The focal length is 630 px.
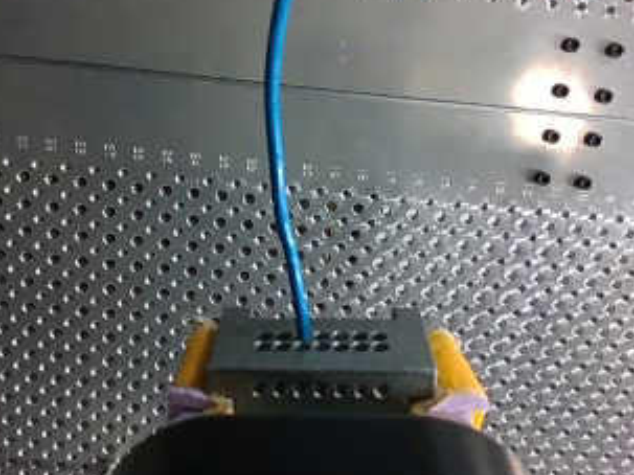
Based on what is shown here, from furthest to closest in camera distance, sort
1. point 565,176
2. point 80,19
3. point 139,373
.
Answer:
point 139,373, point 565,176, point 80,19

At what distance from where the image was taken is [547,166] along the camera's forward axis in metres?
0.46

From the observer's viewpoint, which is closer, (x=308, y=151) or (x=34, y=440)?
(x=308, y=151)

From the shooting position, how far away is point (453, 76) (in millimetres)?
437

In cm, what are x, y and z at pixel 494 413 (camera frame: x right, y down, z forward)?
(14.6, 14.5, 51.6)

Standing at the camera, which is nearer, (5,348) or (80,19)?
(80,19)

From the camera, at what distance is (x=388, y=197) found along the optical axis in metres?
0.46

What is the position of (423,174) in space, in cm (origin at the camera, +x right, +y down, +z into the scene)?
(7.7, -4.5, 45.7)

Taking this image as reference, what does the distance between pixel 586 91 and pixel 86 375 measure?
0.43m

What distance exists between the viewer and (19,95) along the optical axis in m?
0.44

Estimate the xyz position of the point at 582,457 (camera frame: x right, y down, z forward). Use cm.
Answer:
(22.4, 18.5, 52.9)

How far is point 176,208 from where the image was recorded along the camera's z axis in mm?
462

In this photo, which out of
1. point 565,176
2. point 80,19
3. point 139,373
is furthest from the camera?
point 139,373

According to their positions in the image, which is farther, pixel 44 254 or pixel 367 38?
pixel 44 254

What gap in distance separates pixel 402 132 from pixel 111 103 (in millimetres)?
204

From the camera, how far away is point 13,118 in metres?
0.44

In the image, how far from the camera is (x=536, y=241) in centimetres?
47.3

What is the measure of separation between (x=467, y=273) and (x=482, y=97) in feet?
0.43

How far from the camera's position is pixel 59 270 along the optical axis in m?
0.47

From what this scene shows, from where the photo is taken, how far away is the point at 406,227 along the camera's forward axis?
46.8 centimetres

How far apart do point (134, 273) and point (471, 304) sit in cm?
25.9

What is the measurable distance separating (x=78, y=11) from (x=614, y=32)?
35.8 centimetres

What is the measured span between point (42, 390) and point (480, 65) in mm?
415
